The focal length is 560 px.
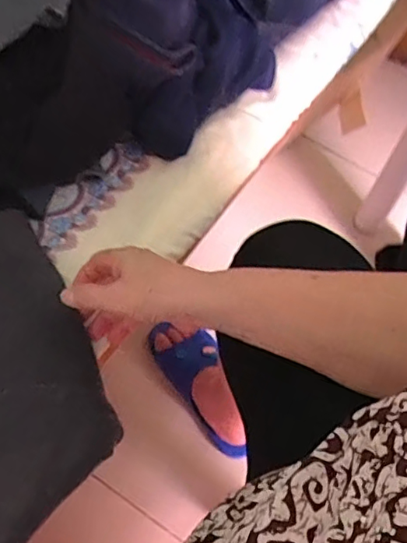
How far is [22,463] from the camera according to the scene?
0.444 metres

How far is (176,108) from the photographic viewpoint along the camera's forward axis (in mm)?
608

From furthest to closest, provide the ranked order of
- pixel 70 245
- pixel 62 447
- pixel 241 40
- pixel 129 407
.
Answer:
pixel 129 407 → pixel 241 40 → pixel 70 245 → pixel 62 447

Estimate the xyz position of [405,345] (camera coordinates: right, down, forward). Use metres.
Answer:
(0.152, 0.056, 0.419)

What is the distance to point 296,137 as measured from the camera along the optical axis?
4.215ft

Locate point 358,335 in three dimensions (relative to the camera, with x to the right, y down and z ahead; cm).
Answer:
(11.9, 5.0, 42.8)

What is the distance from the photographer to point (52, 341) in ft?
1.614

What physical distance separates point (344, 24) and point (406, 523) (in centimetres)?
74.0

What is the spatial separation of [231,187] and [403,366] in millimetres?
329

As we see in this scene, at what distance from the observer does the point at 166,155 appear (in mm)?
638

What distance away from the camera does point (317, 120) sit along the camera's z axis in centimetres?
125.9

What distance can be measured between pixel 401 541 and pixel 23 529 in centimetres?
31.1

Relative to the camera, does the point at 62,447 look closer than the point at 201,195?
Yes

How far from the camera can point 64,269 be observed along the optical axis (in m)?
0.564

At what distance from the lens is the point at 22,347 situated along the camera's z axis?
0.486 m

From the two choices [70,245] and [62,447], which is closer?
[62,447]

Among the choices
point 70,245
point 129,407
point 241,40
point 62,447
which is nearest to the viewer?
point 62,447

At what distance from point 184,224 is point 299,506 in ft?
1.234

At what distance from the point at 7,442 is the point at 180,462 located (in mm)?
516

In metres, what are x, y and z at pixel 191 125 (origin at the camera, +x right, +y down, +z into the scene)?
(-0.013, -0.162, 0.639)

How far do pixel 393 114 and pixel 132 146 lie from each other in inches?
30.33

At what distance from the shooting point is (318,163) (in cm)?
134.4
